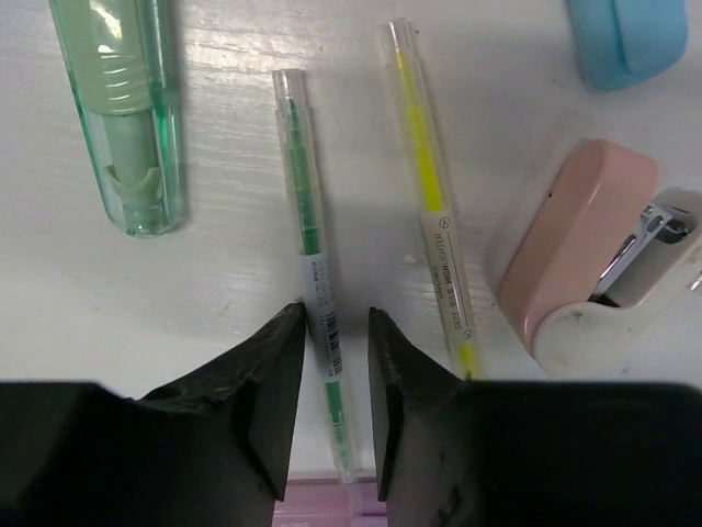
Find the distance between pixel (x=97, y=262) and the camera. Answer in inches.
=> 5.6 in
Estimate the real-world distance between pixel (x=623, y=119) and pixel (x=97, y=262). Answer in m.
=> 0.172 m
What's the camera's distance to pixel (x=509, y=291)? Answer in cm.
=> 13.8 cm
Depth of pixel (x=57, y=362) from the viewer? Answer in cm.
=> 15.8 cm
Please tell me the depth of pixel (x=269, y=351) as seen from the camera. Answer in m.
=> 0.098 m
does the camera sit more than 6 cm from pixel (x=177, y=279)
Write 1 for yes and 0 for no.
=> 1
